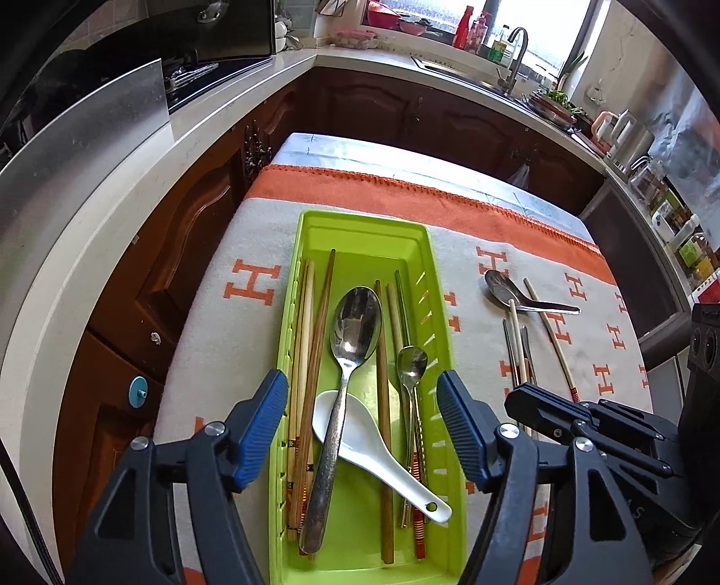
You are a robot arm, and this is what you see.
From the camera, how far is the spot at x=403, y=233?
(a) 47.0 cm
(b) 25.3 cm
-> b
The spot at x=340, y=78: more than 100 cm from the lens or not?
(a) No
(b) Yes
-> a
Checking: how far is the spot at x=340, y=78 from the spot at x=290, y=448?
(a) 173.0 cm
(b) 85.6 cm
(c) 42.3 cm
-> b
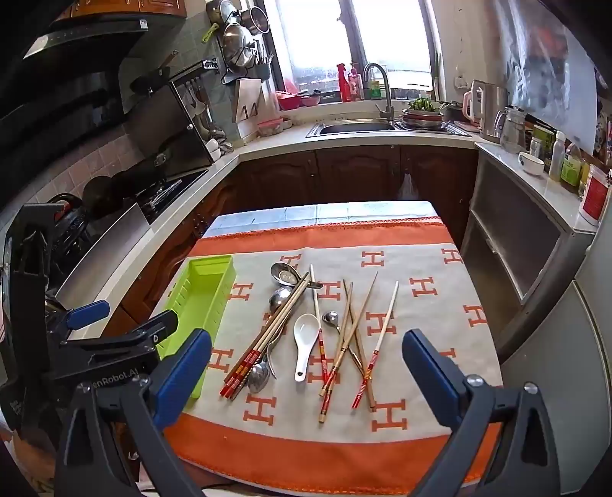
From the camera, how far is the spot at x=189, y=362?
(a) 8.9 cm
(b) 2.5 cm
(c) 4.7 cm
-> a
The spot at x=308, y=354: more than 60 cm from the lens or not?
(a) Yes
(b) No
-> b
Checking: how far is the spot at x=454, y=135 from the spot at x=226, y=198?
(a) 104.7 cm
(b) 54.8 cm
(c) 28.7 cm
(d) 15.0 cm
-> a
